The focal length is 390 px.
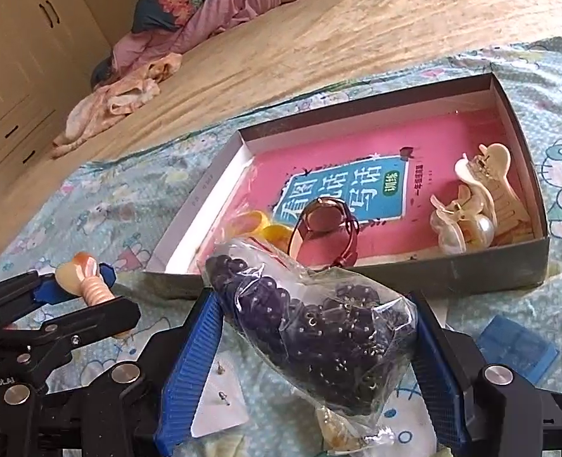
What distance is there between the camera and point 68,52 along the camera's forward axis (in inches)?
91.05

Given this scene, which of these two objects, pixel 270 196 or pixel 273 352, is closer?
pixel 273 352

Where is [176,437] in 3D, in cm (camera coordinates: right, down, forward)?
(-2.3, 4.4, 7.2)

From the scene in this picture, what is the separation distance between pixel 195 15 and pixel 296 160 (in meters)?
1.32

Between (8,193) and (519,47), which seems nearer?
(519,47)

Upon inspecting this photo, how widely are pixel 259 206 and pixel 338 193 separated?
0.283ft

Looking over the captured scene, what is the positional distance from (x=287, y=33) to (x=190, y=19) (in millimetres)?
715

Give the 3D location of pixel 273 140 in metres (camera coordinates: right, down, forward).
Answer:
(-0.010, -0.104, 0.452)

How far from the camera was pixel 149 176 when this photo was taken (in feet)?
1.91

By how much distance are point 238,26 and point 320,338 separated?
1550 millimetres

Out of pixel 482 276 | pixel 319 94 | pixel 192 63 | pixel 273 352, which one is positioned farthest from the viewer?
pixel 192 63

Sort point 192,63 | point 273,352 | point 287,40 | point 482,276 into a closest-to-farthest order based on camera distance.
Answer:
1. point 273,352
2. point 482,276
3. point 287,40
4. point 192,63

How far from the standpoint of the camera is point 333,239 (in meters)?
0.30

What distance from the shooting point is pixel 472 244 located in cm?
22.5

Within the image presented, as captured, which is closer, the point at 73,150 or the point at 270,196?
the point at 270,196

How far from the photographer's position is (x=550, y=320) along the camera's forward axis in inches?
6.98

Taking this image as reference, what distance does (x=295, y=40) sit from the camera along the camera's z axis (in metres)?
0.82

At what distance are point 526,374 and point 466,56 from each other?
425 millimetres

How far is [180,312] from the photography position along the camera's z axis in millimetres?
316

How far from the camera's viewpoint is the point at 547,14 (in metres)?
0.46

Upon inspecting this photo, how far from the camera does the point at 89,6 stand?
7.934 ft

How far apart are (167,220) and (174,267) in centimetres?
11.6

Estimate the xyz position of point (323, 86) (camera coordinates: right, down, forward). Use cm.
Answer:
(6.1, -21.0, 54.8)
